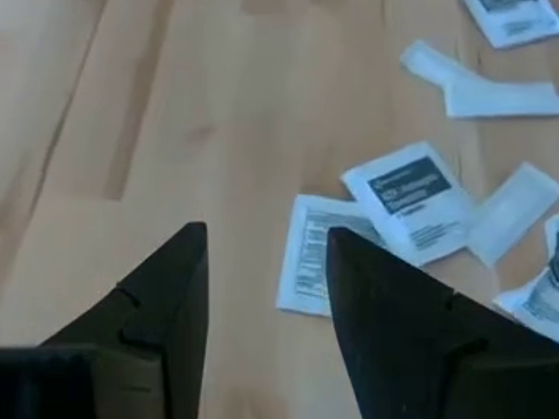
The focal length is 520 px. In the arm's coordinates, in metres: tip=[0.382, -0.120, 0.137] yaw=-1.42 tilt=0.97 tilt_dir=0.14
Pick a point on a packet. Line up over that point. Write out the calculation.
Packet: pixel (410, 195)
Going straight down, the gripper lands at: (249, 381)
Gap right in the picture ≈ 0.078 m
Gap up in the picture ≈ 0.080 m
Picture right, in the arm's axes = (cos(yaw), sin(yaw)) = (cos(-1.42), sin(-1.42)) = (0.150, -0.989)
Picture up, in the arm's axes = (-sin(yaw), cos(yaw)) = (0.989, 0.150)
Move = gap right × picture right + gap up × picture up = 0.078 × (0.150, -0.989) + 0.080 × (0.989, 0.150) = (0.091, -0.065) m
New position = tip + move = (0.382, -0.120) + (0.091, -0.065) = (0.473, -0.185) m
Length of the move = √(0.091² + (-0.065)²) = 0.112 m
Lined up before moving (within 0.02 m)? 0.112 ≥ 0.02, so no
